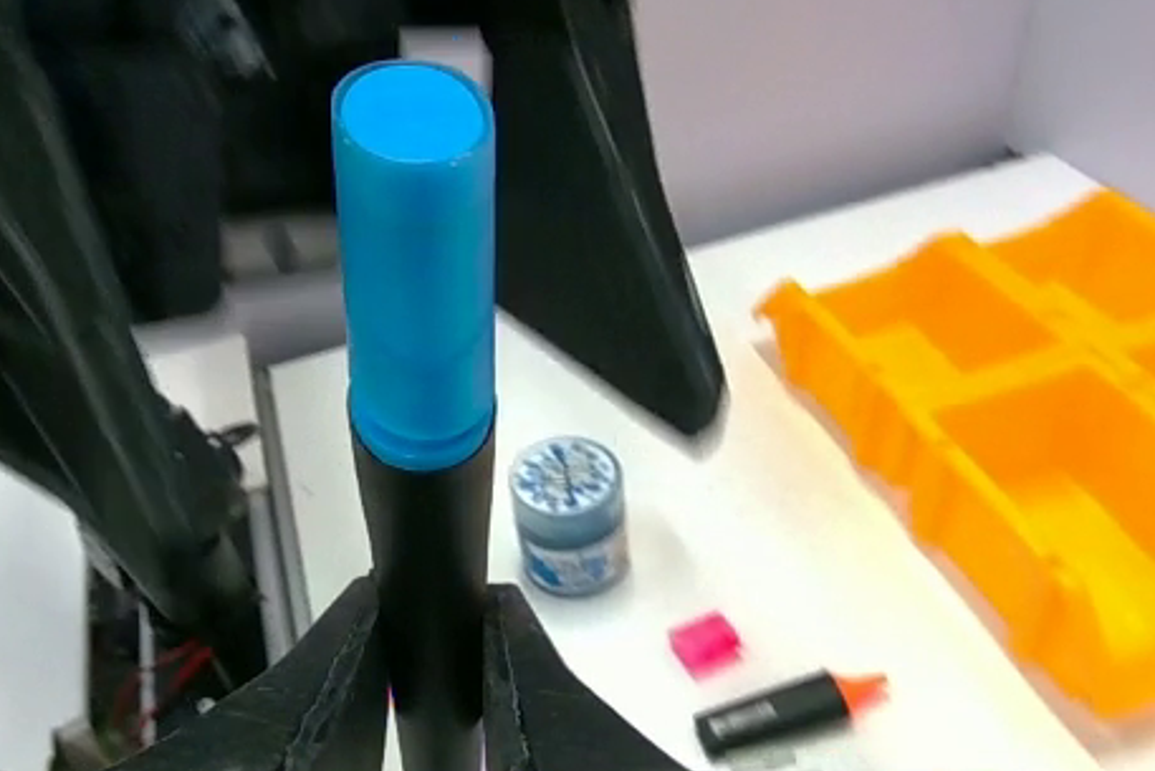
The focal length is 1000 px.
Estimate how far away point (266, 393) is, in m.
0.79
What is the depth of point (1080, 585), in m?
0.45
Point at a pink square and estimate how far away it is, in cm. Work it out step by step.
Position in the image: (703, 640)
Edge pixels: (679, 659), (735, 631)
Span in the image = √((735 − 679)² + (659 − 631)²) = 63 px
Real span ≈ 3.5 cm
Depth = focal length × real span ÷ span in the image = 1000 × 3.5 ÷ 63 = 55.6 cm
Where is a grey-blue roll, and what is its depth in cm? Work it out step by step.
Position in the image: (567, 514)
Edge pixels: (562, 435), (576, 596)
Span in the image = √((576 − 562)² + (596 − 435)²) = 162 px
Real span ≈ 9.4 cm
Depth = focal length × real span ÷ span in the image = 1000 × 9.4 ÷ 162 = 58.0 cm
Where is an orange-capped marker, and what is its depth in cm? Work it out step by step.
Position in the image: (787, 709)
Edge pixels: (697, 734), (885, 683)
Span in the image = √((885 − 697)² + (734 − 683)²) = 195 px
Real span ≈ 10.1 cm
Depth = focal length × real span ÷ span in the image = 1000 × 10.1 ÷ 195 = 51.8 cm
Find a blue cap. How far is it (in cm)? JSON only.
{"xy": [418, 284], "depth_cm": 9.3}
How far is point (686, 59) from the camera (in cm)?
77.5
